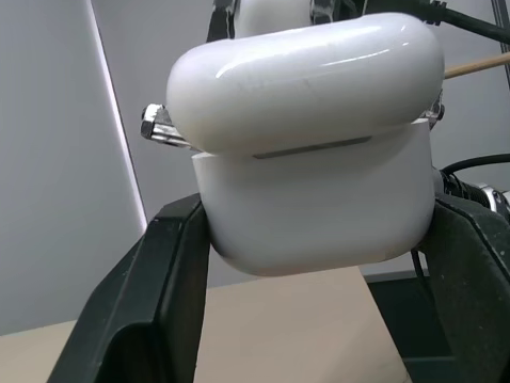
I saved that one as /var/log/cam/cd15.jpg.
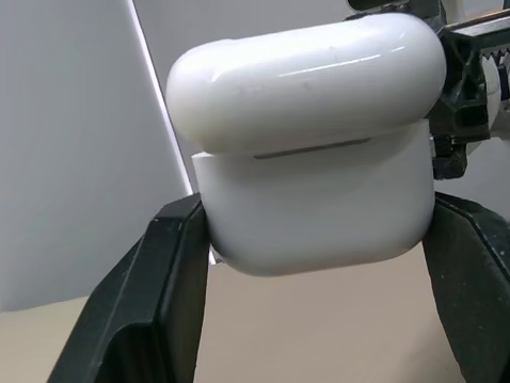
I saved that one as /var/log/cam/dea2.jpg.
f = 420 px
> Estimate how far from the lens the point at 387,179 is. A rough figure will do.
Roughly 8 centimeters
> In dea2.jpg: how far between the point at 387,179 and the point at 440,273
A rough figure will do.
Roughly 2 centimeters
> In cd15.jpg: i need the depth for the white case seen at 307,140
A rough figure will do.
Roughly 8 centimeters
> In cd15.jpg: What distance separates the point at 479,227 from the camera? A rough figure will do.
Roughly 7 centimeters
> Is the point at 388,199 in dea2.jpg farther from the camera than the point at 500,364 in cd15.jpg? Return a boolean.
True
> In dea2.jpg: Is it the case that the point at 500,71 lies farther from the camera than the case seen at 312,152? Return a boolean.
True
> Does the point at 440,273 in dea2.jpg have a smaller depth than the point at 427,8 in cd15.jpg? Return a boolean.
True
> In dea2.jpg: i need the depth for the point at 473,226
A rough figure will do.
Roughly 7 centimeters
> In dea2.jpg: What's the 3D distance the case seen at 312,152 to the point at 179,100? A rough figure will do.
Roughly 3 centimeters
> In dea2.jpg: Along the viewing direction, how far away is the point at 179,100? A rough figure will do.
Roughly 7 centimeters
